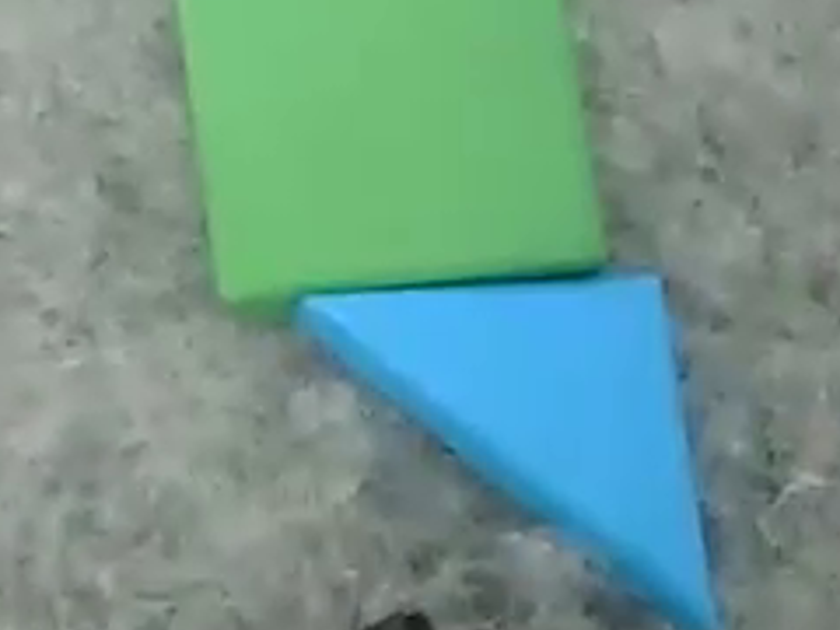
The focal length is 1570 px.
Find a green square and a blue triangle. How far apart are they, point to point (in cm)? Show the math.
Green square: pixel (393, 96), depth ≈ 14.5 cm
Blue triangle: pixel (530, 425), depth ≈ 14.4 cm
Offset across the image ≈ 3.3 cm
Depth offset = 14.5 - 14.4 = 0.1 cm
Straight-line distance = √(offset across the image² + depth offset²) = √(3.3² + 0.1²) = 3.3 cm
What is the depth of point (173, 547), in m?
0.144
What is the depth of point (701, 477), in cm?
15.9
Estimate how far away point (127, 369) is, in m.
0.145
